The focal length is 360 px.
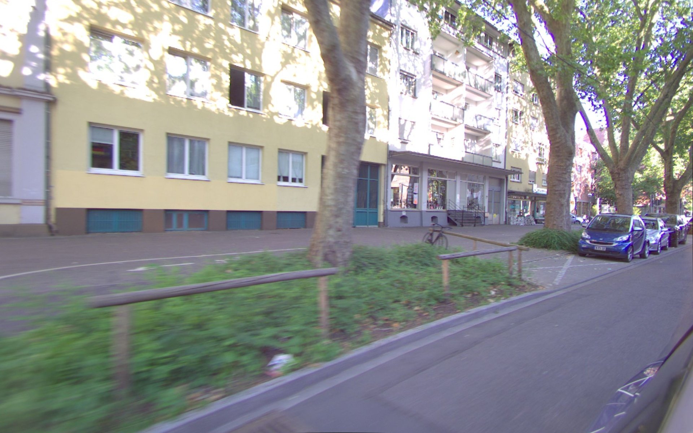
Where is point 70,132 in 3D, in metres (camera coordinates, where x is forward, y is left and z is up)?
(12.68, 9.61, 2.71)

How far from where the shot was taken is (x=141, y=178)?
1414cm

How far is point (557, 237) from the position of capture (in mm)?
13579

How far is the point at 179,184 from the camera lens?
15032mm

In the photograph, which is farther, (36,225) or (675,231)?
(675,231)

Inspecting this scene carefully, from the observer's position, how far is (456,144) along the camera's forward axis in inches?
1107

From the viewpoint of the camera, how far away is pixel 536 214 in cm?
3818

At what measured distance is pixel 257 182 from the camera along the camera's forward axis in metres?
17.2

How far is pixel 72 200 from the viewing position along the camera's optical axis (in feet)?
41.9

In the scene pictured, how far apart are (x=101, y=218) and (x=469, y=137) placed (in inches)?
1071

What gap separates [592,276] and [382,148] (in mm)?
15323

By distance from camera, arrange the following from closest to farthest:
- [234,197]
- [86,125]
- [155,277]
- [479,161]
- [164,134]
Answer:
1. [155,277]
2. [86,125]
3. [164,134]
4. [234,197]
5. [479,161]

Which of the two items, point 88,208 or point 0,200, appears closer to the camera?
point 0,200

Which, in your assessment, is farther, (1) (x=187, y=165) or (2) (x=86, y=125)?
(1) (x=187, y=165)

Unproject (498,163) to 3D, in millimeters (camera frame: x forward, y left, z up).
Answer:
(32213, -14080, 4220)

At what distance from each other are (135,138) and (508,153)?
30.5 metres

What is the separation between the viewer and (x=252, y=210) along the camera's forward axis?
1734 centimetres

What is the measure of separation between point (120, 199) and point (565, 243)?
667 inches

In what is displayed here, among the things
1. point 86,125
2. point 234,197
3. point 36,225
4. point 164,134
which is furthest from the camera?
point 234,197

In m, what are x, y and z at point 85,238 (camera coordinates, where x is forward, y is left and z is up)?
(12.06, 8.63, -0.84)

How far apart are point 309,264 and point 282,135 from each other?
1270 centimetres

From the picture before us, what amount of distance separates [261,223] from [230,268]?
11831 mm

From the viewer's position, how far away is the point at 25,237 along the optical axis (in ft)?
38.4
